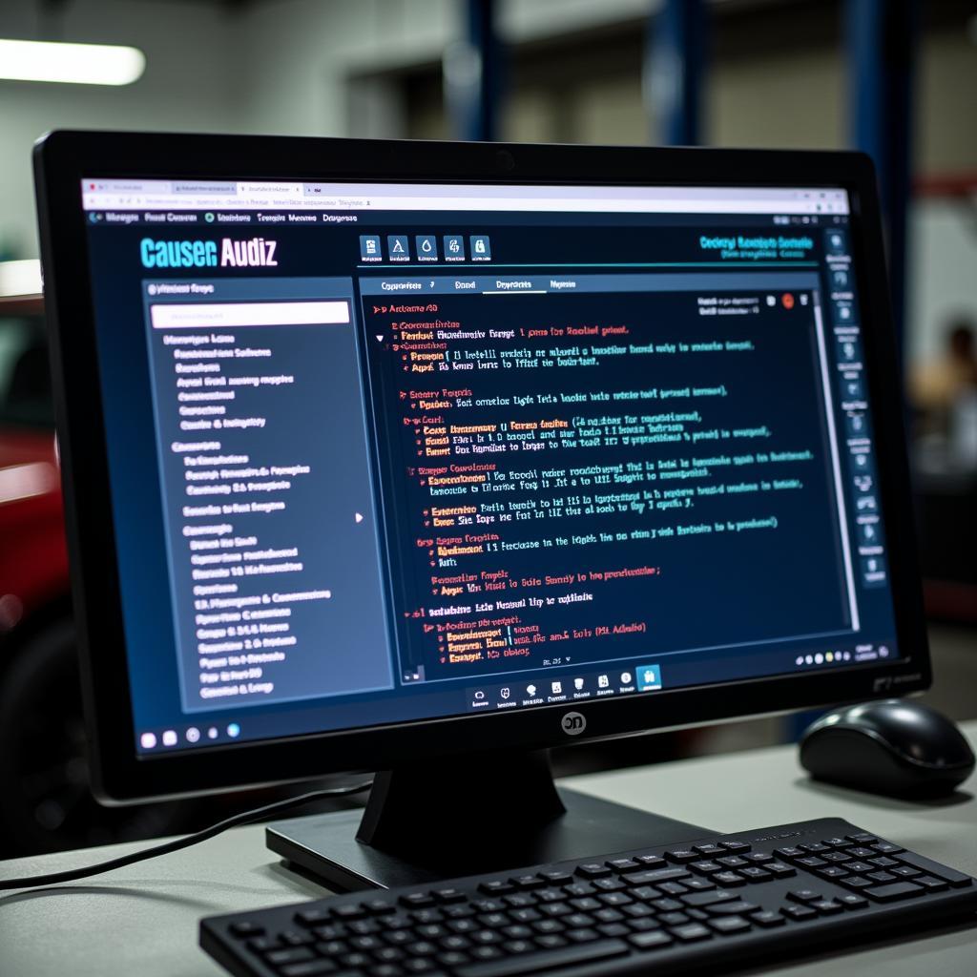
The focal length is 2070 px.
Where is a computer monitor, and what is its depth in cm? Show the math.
Location: (466, 467)
Endpoints: (63, 467), (904, 460)
Size in the image = sqrt((904 - 63)^2 + (467 - 460)^2) = 841 px
Actual size ≈ 47.0 cm
Depth = focal length * actual size / size in the image = 2070 * 47.0 / 841 = 115.7 cm
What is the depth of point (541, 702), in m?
1.16
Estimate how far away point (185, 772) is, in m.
1.07
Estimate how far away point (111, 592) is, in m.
1.06
